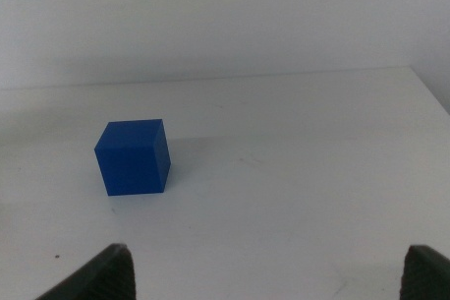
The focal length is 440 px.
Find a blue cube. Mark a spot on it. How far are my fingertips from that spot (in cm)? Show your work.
Where the fingertips would meet: pixel (270, 272), depth ≈ 11.9 cm
Blue cube: pixel (135, 155), depth ≈ 38.3 cm
Ahead = object depth - fingertip depth = 38.3 - 11.9 = 26.4 cm
Right of the fingertips ≈ -10.2 cm
Down from the fingertips ≈ -3.0 cm
Total distance = sqrt(ahead^2 + right^2 + down^2) = sqrt(26.4^2 + (-10.2)^2 + (-3.0)^2) = 28.5 cm
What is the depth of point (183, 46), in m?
0.63
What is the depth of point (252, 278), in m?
0.31
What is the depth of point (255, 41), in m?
0.62
